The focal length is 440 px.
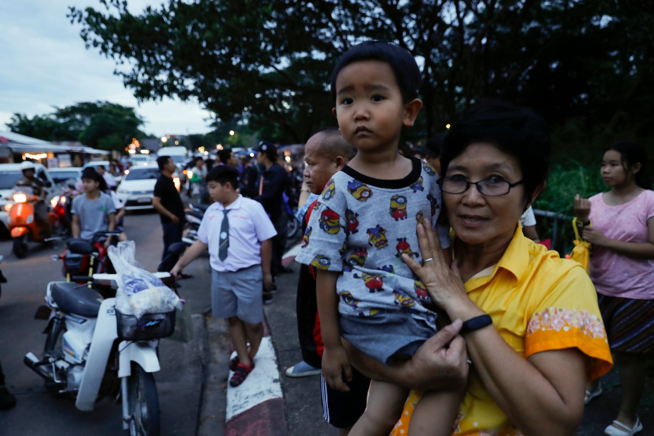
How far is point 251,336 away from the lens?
407cm

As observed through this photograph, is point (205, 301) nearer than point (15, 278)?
Yes

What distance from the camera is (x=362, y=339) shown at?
142 cm

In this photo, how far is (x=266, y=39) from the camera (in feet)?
33.1

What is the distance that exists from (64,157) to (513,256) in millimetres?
36990

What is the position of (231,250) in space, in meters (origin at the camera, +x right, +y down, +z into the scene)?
(-0.84, 0.28, 3.91)

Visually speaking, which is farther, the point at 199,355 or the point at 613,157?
the point at 199,355

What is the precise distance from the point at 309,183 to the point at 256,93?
456 inches

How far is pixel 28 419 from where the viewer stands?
11.4 feet

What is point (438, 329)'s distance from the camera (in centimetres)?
140

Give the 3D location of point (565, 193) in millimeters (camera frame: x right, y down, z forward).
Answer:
(2442, -248, 4523)

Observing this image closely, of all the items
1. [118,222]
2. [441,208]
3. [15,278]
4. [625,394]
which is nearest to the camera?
[441,208]

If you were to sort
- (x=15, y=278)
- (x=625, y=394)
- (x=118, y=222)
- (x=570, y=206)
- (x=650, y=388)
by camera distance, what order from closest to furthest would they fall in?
1. (x=625, y=394)
2. (x=650, y=388)
3. (x=570, y=206)
4. (x=118, y=222)
5. (x=15, y=278)

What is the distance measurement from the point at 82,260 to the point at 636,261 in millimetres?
4984

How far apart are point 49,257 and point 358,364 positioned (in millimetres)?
9380

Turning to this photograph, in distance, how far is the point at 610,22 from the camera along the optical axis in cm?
1277

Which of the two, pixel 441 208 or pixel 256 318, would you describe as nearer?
pixel 441 208

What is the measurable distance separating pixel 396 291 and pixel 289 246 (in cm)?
782

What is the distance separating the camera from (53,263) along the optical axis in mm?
8453

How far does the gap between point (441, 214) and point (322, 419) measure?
2.36m

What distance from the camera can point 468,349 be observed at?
1261 mm

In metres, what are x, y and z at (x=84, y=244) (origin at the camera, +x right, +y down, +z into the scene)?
(-2.19, 0.24, 3.99)

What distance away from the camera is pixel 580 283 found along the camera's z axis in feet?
4.20
